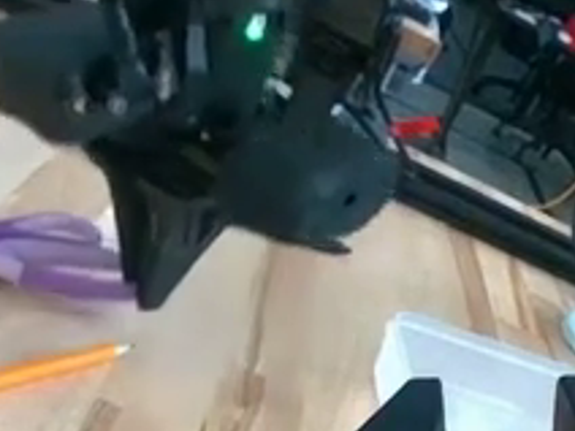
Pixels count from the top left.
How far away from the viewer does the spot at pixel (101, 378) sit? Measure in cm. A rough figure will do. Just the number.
38
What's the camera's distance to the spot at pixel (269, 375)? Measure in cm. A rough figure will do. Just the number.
44
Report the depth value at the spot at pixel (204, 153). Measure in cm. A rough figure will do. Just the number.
36
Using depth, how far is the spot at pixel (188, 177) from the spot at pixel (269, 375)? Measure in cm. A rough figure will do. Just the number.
12
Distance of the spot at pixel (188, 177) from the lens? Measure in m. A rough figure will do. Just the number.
0.36
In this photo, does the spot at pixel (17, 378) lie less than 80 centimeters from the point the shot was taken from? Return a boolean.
true
